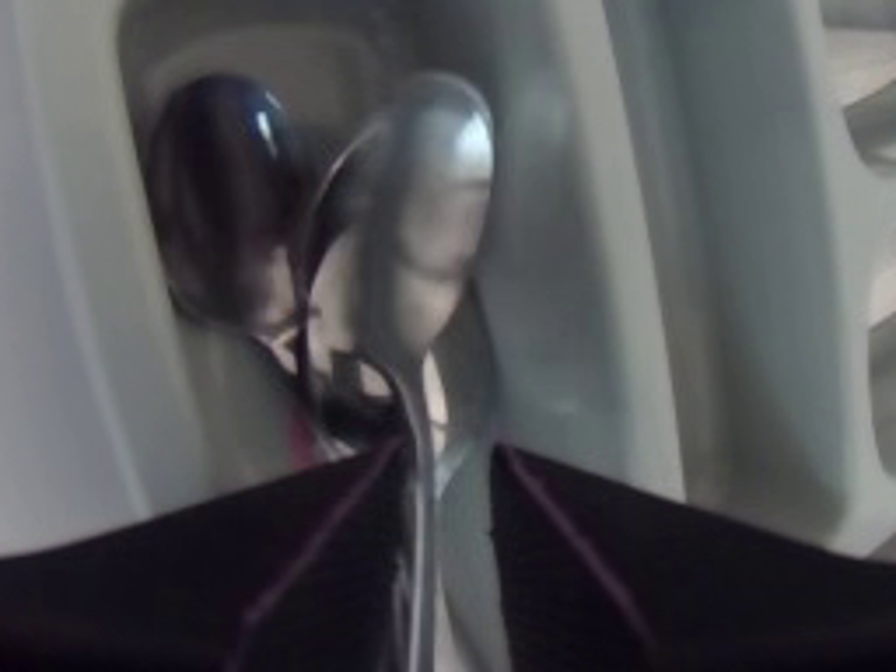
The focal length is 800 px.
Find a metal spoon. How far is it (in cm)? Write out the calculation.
Pixel: (222, 141)
Edge pixels: (216, 322), (232, 74)
Span in pixels = sqrt((232 - 216)^2 + (322 - 74)^2) = 249 px
Physical span ≈ 3.3 cm
Distance = focal length * physical span / span in pixels = 800 * 3.3 / 249 = 10.6 cm
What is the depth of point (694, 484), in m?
0.157
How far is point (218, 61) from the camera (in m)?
0.116
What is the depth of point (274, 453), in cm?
11.2
